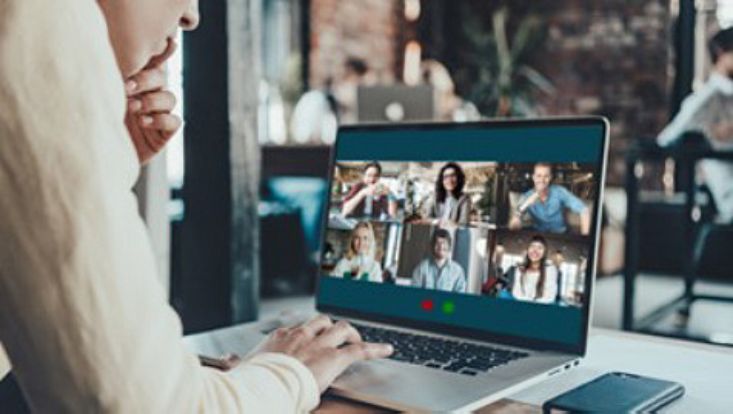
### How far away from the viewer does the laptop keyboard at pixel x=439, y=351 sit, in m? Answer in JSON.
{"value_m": 1.424}

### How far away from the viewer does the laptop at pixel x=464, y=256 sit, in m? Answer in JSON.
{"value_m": 1.474}

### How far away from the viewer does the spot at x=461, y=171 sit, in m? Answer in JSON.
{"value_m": 1.506}

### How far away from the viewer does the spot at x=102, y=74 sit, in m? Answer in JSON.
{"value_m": 0.960}

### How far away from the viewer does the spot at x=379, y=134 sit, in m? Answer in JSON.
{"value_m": 1.611}

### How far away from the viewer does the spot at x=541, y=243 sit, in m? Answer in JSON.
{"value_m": 1.413}

